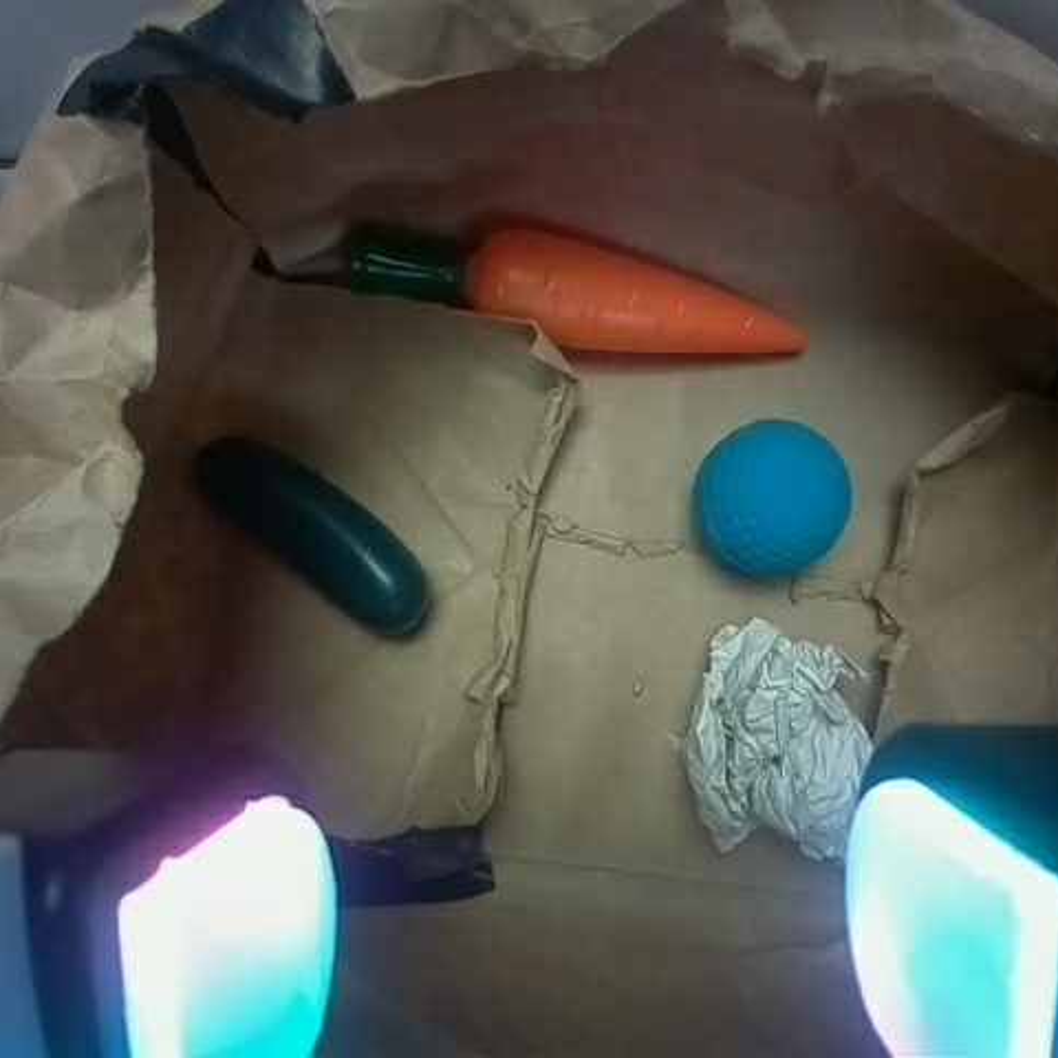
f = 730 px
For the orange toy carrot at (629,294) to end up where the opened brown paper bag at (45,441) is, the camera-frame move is 9.2 cm left, 5.1 cm down and 9.2 cm back.
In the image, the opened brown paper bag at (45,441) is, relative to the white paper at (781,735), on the left.
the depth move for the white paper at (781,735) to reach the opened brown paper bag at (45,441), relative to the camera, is closer
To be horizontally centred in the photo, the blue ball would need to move left.
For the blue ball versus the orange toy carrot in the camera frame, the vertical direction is down.
